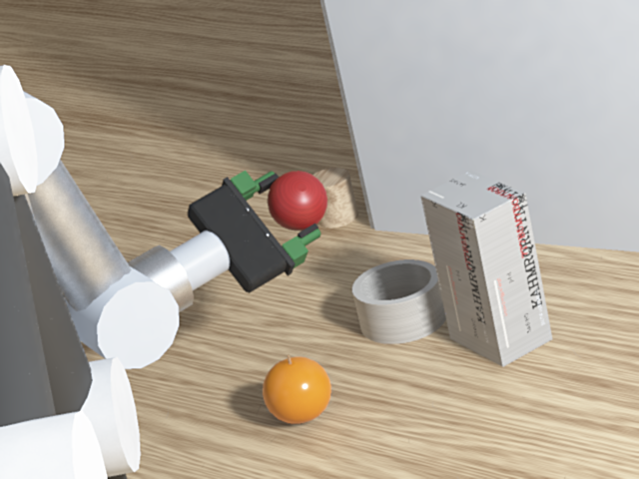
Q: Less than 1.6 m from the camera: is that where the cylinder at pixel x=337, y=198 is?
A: no
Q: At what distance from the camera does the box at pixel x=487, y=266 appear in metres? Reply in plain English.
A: The depth is 2.24 m.
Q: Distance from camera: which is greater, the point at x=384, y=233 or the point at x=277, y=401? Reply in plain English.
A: The point at x=384, y=233 is further away.
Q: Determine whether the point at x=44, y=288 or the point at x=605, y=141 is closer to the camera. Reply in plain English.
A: The nearer one is the point at x=44, y=288.
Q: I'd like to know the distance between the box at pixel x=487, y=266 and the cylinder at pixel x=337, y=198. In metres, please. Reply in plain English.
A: 0.41 m
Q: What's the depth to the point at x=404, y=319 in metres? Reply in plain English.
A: About 2.36 m.
